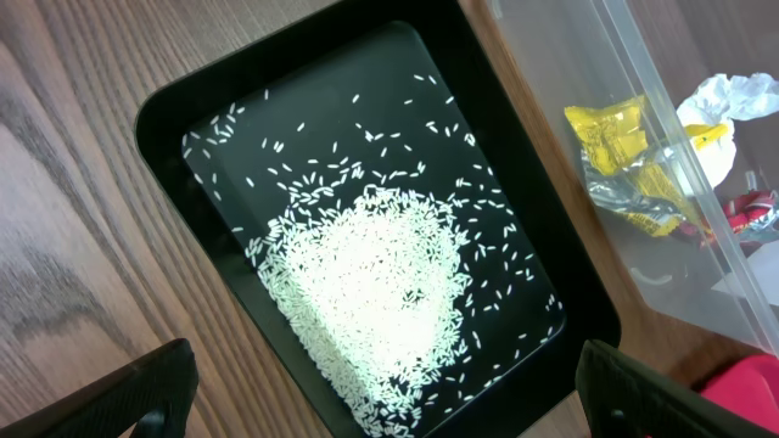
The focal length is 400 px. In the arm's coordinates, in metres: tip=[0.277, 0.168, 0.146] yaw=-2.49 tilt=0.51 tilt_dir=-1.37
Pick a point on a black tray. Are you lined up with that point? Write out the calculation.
Black tray: at (360, 29)
Spot straight below the gripper: (327, 274)
Gap right in the picture ≈ 0.017 m
Gap up in the picture ≈ 0.151 m
Picture right, in the arm's axes = (cos(yaw), sin(yaw)) = (cos(-2.49), sin(-2.49)) = (-0.795, -0.606)
Picture up, in the arm's axes = (-sin(yaw), cos(yaw)) = (0.606, -0.795)
Move = gap right · picture right + gap up · picture up = 0.017 · (-0.795, -0.606) + 0.151 · (0.606, -0.795) = (0.078, -0.130) m
Goal = tip + move = (0.277, 0.168) + (0.078, -0.130) = (0.355, 0.038) m
Distance to move = √(0.078² + (-0.130)²) = 0.152 m
Lined up (within 0.02 m)? 0.152 ≥ 0.02, so no
